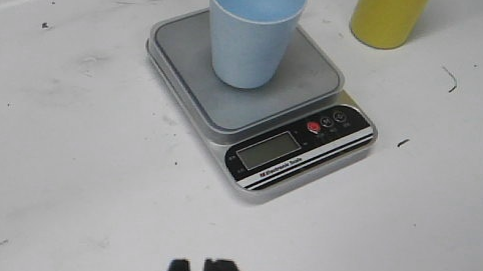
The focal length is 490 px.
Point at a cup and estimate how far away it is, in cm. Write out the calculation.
Position in the image: (258, 1)
Edges: (210, 27), (295, 27)
Apparent size = 295 - 210 = 85 px
Real size ~ 6.5 cm
Distance from the camera = focal length * real size / apparent size = 490 * 6.5 / 85 = 37.5 cm
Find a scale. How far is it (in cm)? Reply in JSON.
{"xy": [284, 133], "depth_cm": 42.8}
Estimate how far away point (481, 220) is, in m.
0.421
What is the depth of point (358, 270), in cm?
38.7
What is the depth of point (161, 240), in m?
0.387
